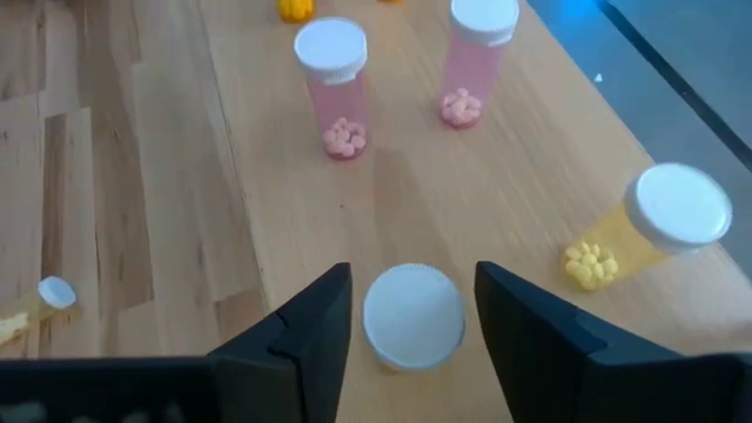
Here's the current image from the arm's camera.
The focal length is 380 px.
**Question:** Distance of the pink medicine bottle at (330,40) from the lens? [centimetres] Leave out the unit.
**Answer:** 13.8

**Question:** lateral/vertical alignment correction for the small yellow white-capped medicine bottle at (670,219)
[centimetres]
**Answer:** 7.2 to the right; 1.6 up

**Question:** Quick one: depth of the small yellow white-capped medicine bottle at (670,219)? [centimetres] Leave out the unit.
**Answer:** 10.8

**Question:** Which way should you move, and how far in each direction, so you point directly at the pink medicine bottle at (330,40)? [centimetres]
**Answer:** 3.0 to the left; 6.5 up

